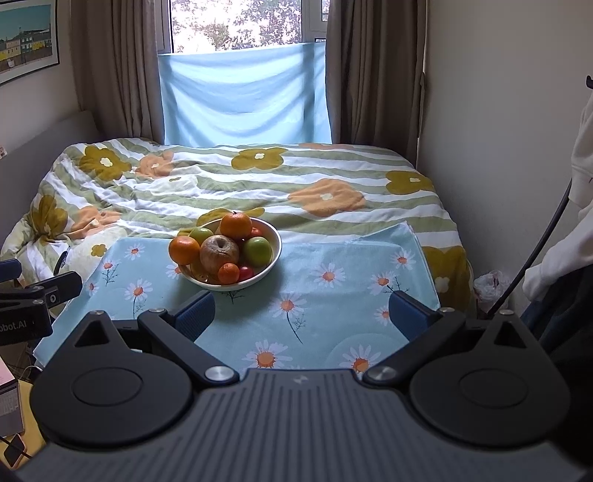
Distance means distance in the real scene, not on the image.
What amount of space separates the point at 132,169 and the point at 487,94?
5.652 feet

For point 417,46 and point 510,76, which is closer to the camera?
point 510,76

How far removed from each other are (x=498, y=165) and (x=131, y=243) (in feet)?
3.84

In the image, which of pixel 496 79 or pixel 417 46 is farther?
pixel 417 46

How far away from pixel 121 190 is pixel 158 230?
447mm

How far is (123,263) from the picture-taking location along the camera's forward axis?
515mm

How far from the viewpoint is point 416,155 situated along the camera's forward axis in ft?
5.00

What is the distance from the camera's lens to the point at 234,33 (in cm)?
137.9

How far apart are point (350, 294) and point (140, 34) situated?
5.882 feet

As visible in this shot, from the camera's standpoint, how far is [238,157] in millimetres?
1345

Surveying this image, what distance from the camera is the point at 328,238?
865 mm

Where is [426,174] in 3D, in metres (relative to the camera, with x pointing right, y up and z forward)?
(0.718, 0.301, 1.431)

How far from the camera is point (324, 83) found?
152.8cm

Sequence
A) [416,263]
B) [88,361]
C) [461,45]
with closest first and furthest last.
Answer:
[88,361] < [416,263] < [461,45]

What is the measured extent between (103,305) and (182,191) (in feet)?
2.59

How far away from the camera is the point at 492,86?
738 mm

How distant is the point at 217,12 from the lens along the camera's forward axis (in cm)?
128.3

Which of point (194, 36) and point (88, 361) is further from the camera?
point (194, 36)

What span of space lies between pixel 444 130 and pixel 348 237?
0.82 m

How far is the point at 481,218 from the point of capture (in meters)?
0.92

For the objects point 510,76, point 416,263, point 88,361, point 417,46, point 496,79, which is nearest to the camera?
point 88,361

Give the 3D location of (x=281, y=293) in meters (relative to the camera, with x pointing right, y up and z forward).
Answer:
(-0.030, -0.112, 0.461)

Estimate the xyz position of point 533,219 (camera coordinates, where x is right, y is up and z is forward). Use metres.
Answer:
(0.721, 0.026, 0.621)
